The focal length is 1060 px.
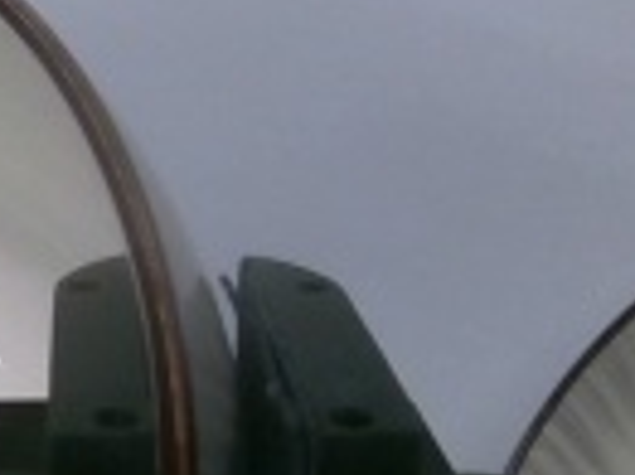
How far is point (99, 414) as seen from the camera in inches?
2.84

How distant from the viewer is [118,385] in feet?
0.246

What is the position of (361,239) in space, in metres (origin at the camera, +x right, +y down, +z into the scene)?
(0.007, 0.001, 0.204)

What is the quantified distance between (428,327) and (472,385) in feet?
0.042

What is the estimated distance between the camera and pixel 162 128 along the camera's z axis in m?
0.220

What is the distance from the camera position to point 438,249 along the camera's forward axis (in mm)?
202

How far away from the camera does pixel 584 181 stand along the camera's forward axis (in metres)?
0.204

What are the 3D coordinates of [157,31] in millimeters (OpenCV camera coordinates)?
(-36, -45, 231)

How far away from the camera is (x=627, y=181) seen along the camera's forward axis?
20.4cm

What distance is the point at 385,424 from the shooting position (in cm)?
7.7

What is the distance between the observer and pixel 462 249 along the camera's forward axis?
0.201 meters

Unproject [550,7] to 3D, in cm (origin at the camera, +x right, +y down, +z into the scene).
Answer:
(4.4, -4.5, 22.2)

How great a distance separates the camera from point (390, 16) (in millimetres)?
225

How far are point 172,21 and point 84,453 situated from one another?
0.572 ft

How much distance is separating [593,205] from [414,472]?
13.4 cm
